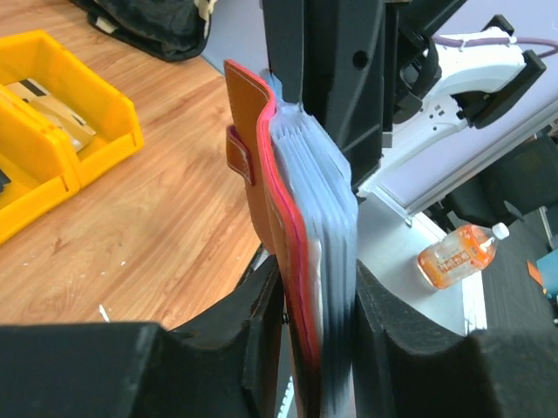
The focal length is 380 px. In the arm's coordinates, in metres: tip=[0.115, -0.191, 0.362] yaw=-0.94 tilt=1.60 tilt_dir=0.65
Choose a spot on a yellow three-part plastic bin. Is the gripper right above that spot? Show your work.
Yellow three-part plastic bin: at (50, 170)
Where the gripper would land: below the picture
Gap right in the picture ≈ -0.160 m
Gap up in the picture ≈ 0.230 m
Picture right, in the arm's axes = (cos(yaw), sin(yaw)) = (cos(-0.94), sin(-0.94)) = (0.590, -0.808)
Picture up, in the arm's axes = (-sin(yaw), cos(yaw)) = (0.808, 0.590)
Move = gap right × picture right + gap up × picture up = -0.160 × (0.590, -0.808) + 0.230 × (0.808, 0.590) = (0.091, 0.265) m
Target = tip + move = (0.115, -0.191) + (0.091, 0.265) = (0.206, 0.074) m
Distance to move = √(0.091² + 0.265²) = 0.280 m
Lined up (within 0.02 m)? 0.280 ≥ 0.02, so no
